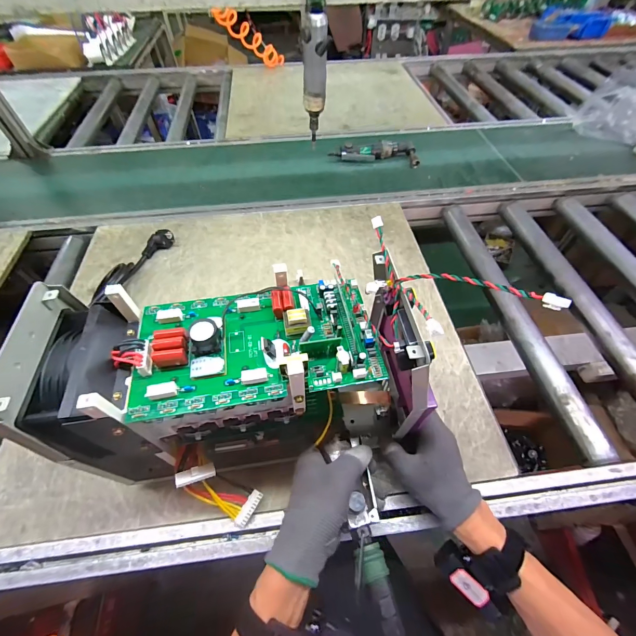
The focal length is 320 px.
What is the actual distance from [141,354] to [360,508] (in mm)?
259

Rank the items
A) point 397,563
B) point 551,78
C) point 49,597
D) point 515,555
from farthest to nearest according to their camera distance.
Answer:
point 551,78 > point 49,597 > point 397,563 > point 515,555

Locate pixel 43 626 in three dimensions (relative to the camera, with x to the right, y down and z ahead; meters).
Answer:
(-0.520, 0.585, 0.598)

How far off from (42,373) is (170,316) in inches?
4.55

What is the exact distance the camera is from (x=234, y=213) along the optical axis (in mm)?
753

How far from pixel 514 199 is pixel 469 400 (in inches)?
24.47

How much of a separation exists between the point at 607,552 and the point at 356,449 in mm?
1071

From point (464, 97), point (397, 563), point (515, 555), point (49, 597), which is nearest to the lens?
point (515, 555)

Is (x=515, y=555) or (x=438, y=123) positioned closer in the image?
(x=515, y=555)

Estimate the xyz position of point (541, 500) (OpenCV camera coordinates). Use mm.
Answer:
(286, 233, 403)

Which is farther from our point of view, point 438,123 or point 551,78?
point 551,78

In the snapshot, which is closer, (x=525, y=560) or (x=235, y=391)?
(x=235, y=391)

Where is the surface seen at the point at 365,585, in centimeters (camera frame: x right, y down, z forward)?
(4.3, 24.6, 29.0)

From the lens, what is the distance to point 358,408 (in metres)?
0.460

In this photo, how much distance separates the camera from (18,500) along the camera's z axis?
1.345 ft

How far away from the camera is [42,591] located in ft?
1.933

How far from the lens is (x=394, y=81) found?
4.017 feet

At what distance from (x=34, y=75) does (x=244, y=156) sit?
115.4 cm

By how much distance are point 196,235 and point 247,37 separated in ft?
3.228

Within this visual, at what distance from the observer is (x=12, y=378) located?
25.9 centimetres

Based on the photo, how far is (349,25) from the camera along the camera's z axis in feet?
6.680

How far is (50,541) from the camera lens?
38.3 centimetres

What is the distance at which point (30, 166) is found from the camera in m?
0.918
